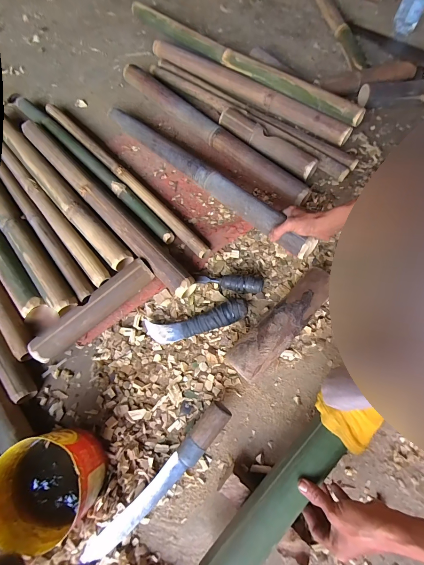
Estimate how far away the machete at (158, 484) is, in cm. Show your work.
Opposite edges: (225, 407), (83, 564)
Actual span ≈ 36.2 cm
Span in the image = √((225 - 83)² + (564 - 407)²) = 212 px
Focal length ≈ 270 px
Distance = focal length · actual span / span in the image = 270 · 36.2 / 212 = 46.1 cm
